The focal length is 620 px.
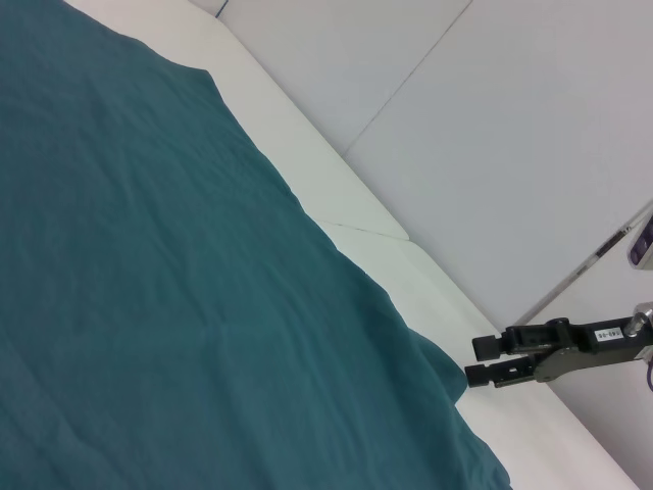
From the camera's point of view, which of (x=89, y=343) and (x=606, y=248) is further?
(x=606, y=248)

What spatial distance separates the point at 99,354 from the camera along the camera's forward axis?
0.979 feet

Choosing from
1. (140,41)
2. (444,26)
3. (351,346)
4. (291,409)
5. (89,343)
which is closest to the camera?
(89,343)

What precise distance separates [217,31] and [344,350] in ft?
2.313

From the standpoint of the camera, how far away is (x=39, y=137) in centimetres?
40.8

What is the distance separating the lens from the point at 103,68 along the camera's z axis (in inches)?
22.06

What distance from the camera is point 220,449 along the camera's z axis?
30.5 centimetres

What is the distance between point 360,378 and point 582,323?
1.418 feet

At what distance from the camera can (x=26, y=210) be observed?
0.342 metres

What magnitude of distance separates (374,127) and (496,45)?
0.199m

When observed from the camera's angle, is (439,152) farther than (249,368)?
Yes

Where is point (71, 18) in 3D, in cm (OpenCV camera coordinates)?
(-23.2, -21.6, 59.0)

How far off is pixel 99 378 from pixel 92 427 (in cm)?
2.9

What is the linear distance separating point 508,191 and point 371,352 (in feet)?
1.365

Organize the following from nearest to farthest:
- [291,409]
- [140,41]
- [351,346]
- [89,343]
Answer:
[89,343] → [291,409] → [351,346] → [140,41]

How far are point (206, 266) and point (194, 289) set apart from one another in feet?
0.110

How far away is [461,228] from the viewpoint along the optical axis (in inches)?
33.64

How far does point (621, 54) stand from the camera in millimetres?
754

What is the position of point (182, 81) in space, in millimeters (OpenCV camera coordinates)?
(-148, -181, 674)

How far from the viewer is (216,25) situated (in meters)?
1.033

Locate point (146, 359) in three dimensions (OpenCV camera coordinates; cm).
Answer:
(-8.8, 5.6, 31.7)

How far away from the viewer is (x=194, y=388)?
326 mm
